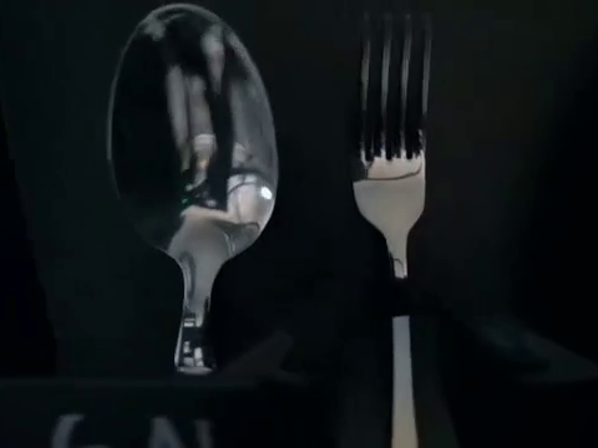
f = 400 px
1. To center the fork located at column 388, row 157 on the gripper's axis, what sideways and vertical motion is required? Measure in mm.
2 mm left; 37 mm up
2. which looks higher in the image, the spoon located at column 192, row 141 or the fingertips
the spoon located at column 192, row 141
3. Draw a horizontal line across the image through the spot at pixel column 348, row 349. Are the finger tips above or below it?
above
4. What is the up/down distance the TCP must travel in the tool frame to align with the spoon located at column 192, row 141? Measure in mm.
42 mm up
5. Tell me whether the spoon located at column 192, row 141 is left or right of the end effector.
left
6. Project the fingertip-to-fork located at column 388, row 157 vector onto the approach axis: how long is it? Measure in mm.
around 6 mm
